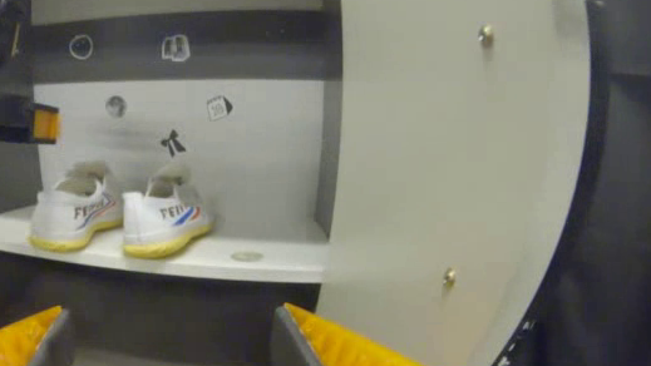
Between point x=443, y=257 and point x=326, y=223, which is further from where the shot was taken? point x=326, y=223
How much more distant than point x=378, y=329 is point x=53, y=15 in centimetres? Digits only. 26.2
Give me the range from the camera to point x=364, y=362. Answer in centimetres. Digits only. 11.6
Report the depth value at point x=139, y=167. Answer in centimetres. Digits only. 59.1
Find the distance between point x=31, y=292 and the camera. Answer in centimetres. Digits only. 51.6
what's the real distance point x=443, y=257 to point x=139, y=167
Answer in centimetres. Digits only. 55.4
